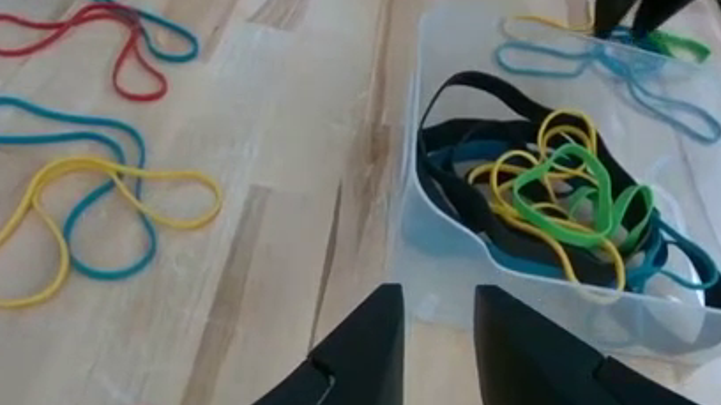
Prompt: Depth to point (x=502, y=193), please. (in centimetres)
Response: 28.1

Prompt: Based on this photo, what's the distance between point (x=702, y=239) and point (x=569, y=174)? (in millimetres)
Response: 110

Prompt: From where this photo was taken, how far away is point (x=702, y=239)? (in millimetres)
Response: 329

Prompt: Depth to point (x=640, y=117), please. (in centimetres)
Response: 39.3

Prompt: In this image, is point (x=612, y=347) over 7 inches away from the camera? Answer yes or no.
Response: Yes.

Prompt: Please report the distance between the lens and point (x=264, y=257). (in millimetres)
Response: 267

